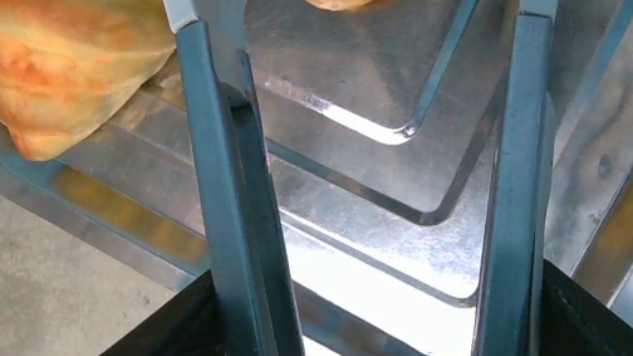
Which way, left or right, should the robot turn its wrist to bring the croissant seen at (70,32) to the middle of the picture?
left
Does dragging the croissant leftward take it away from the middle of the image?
yes
